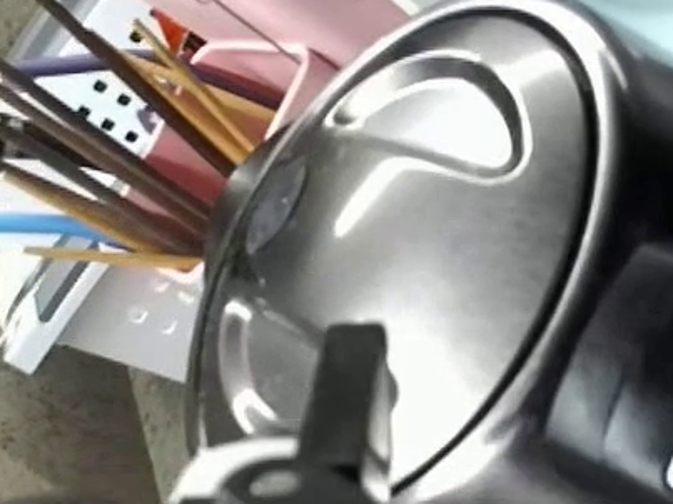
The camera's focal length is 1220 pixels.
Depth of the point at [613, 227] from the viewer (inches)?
I'd say 7.1 in.
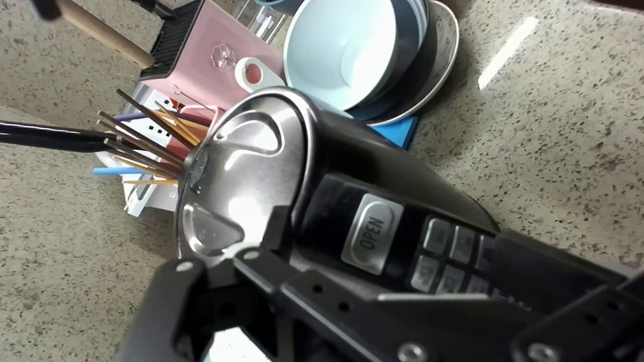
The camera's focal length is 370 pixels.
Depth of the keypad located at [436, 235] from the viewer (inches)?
I'd say 5.8 in.
